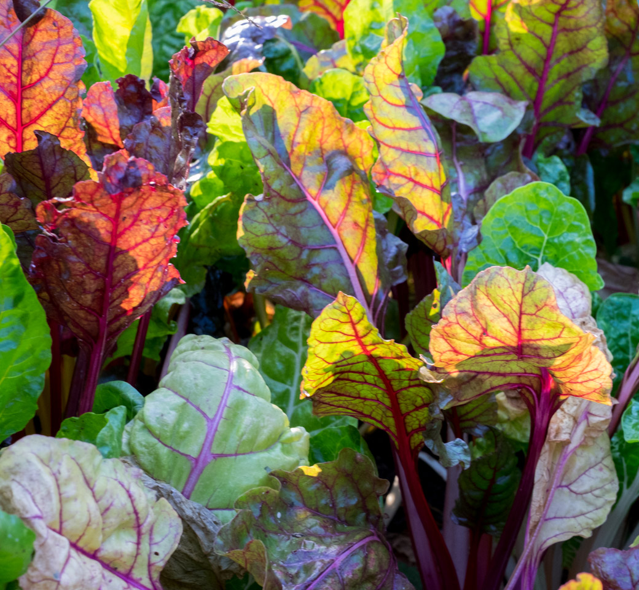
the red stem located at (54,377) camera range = 1024 millimeters.
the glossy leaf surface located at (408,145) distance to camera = 1040 millimeters.
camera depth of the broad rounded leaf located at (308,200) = 1041 millimeters.
